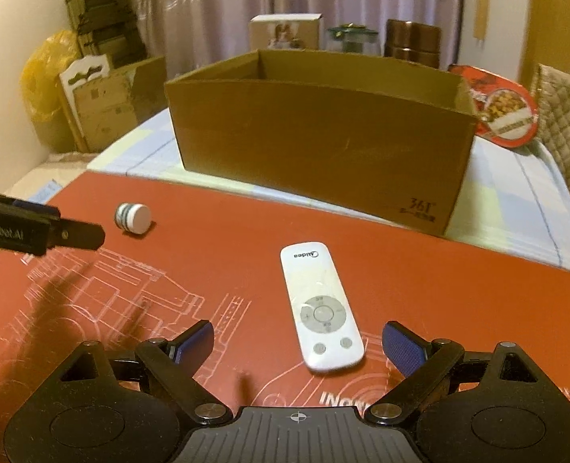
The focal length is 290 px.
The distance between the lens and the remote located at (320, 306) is 0.206 m.
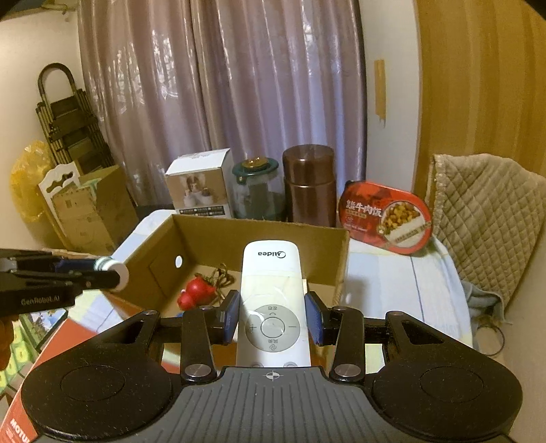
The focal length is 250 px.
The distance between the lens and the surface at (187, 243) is 0.507 m.
